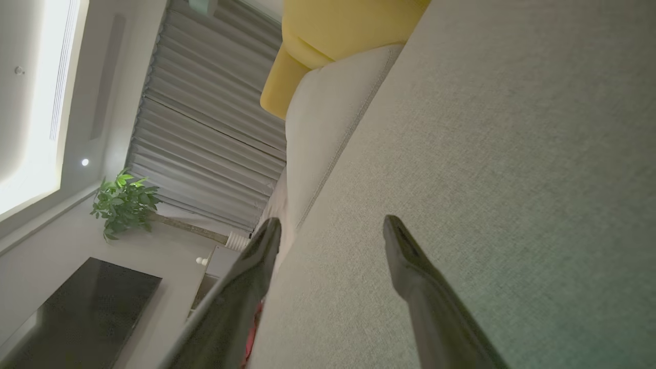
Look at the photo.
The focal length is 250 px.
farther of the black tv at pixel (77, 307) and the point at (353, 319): The black tv at pixel (77, 307).
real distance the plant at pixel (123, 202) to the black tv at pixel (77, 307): 1.28 m.
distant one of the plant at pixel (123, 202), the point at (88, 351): The plant at pixel (123, 202).
